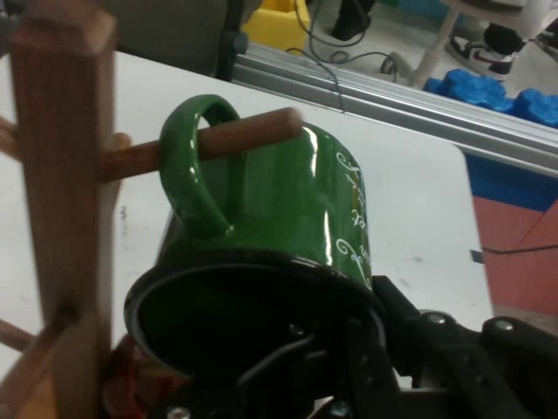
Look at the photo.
| the wooden peg at (253,133) distance from viewpoint | 15 cm |
| the spot at (88,74) → the wooden peg at (253,133) length | 5 cm |
| greater camera distance (the spot at (88,74), the spot at (403,173)) | the spot at (403,173) |
| the spot at (104,146) depth estimate | 16 cm |
| straight-line distance the spot at (403,173) to the spot at (64,363) | 52 cm |
| camera-to-spot at (70,32) distance | 14 cm |
